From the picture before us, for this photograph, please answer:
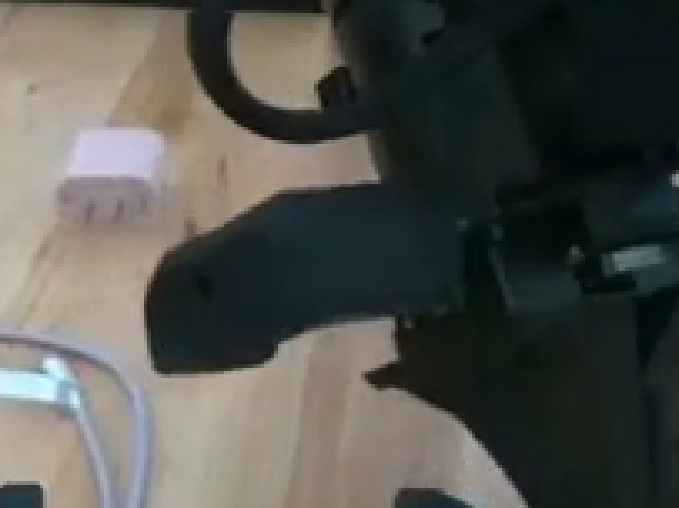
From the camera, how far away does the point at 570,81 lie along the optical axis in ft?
0.733

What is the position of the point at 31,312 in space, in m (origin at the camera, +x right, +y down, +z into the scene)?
(-0.120, 0.022, 0.410)

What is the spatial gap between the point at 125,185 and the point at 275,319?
0.769 feet

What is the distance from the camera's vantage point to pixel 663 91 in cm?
21.2

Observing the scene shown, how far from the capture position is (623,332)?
23.7 centimetres

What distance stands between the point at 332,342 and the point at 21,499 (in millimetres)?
314

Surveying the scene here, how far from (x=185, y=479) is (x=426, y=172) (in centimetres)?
15.5

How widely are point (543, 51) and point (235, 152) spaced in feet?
1.037

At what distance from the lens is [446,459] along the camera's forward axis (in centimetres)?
36.2

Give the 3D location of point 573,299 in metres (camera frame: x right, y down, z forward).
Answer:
(0.046, 0.010, 0.233)

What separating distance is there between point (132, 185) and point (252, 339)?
229mm

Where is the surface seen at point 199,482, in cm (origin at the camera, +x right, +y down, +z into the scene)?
(-4.6, 7.4, 34.4)

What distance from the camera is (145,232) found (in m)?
0.465

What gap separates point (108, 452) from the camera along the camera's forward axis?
0.351m

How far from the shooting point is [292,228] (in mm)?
230

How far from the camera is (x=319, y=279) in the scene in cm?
22.9

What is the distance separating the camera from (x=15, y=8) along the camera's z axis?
2.177 feet
